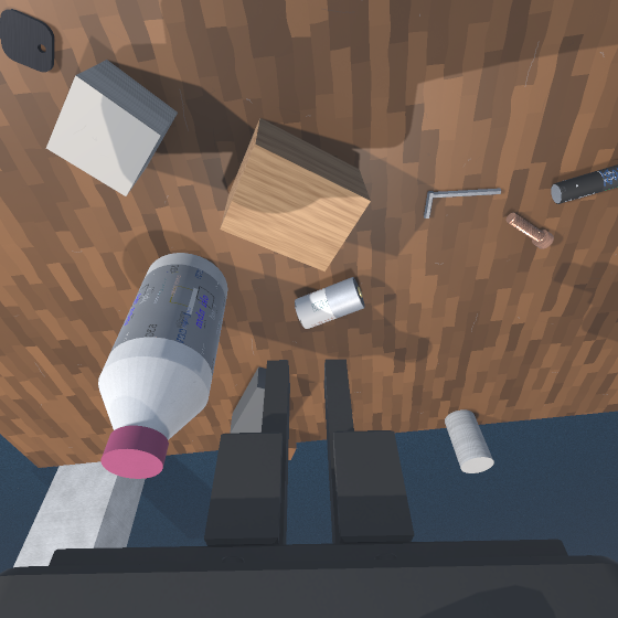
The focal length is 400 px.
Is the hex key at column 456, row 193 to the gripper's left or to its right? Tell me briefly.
In this image, the hex key at column 456, row 193 sits on the gripper's right.
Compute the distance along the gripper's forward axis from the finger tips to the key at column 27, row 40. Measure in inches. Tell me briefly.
The axial distance from the jaws to the key at column 27, row 40 is 6.0 in.
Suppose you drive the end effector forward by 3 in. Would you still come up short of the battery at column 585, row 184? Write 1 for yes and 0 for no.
1
